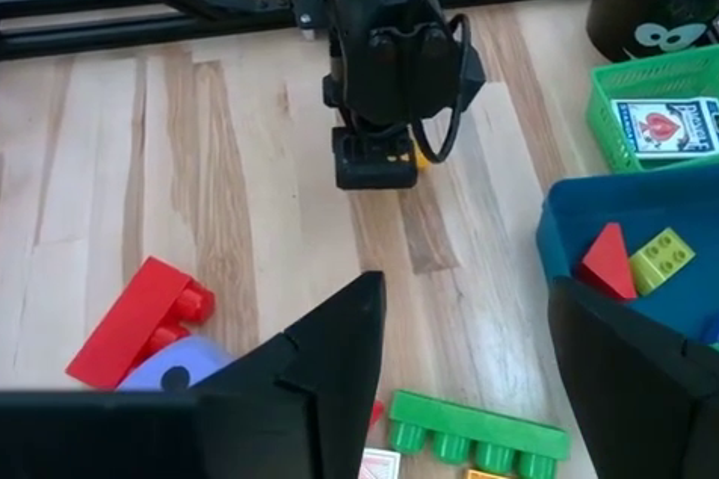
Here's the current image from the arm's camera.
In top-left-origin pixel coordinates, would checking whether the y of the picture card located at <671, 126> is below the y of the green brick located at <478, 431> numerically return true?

yes

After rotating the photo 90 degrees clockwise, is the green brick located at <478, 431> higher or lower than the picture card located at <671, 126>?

higher

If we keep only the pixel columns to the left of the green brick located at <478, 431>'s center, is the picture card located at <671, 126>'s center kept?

no

